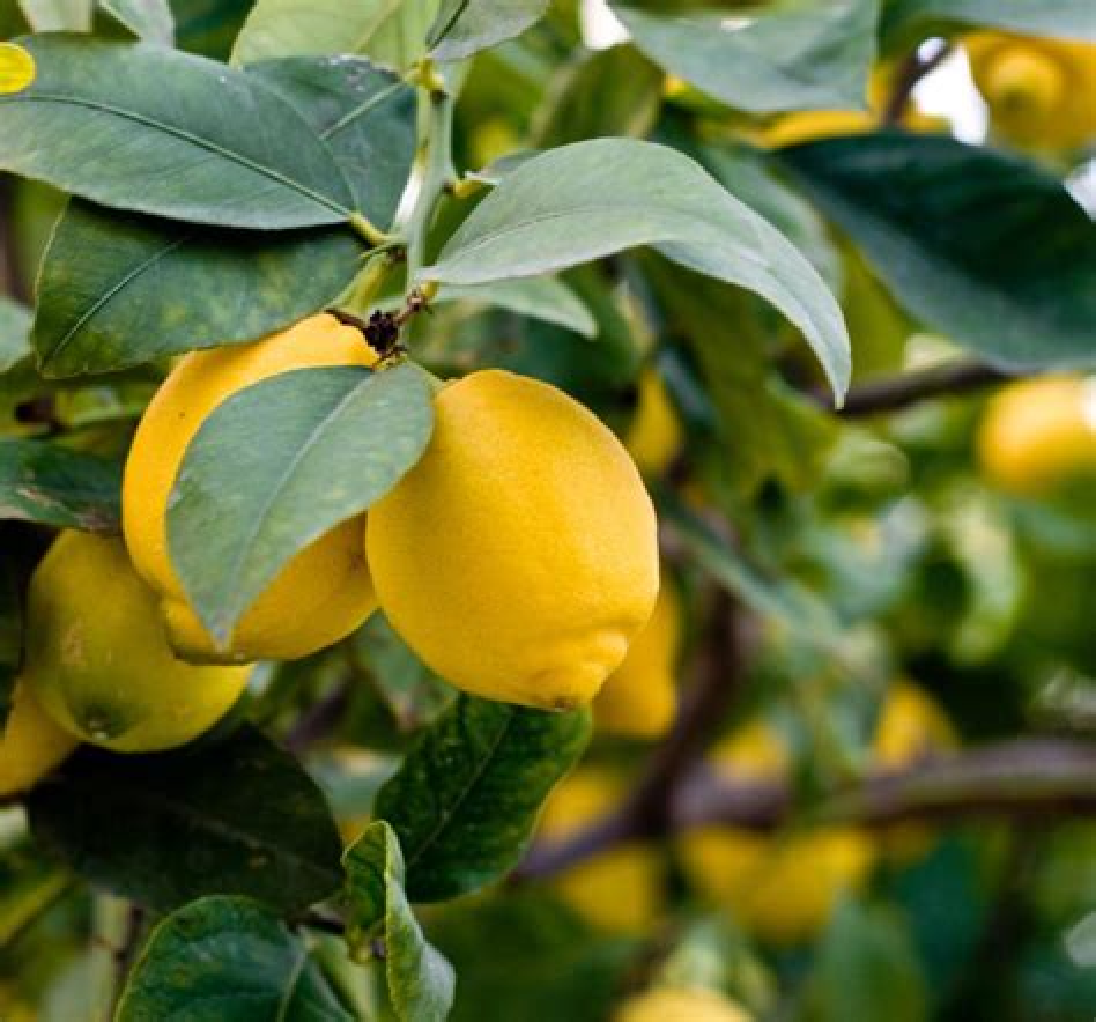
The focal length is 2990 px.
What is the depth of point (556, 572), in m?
0.624
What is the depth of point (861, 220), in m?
0.933
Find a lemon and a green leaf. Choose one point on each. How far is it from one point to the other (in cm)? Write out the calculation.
Lemon: pixel (156, 468), depth ≈ 64.2 cm
Green leaf: pixel (639, 213), depth ≈ 61.3 cm
Difference in the image plane ≈ 11.5 cm
Depth difference = 64.2 - 61.3 = 2.9 cm
Total distance = √(difference in the image plane² + depth difference²) = √(11.5² + 2.9²) = 11.9 cm
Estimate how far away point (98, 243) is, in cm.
66.8
